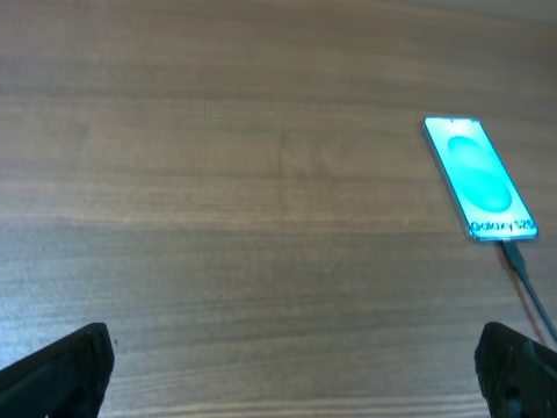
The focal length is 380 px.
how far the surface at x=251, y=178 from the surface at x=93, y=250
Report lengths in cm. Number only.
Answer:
13.1
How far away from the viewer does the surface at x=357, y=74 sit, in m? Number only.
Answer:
0.428
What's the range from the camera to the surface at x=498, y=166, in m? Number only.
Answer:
0.364
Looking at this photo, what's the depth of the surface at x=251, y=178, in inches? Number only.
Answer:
12.7
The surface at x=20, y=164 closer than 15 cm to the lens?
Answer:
no
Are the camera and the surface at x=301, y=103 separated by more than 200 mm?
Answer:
yes
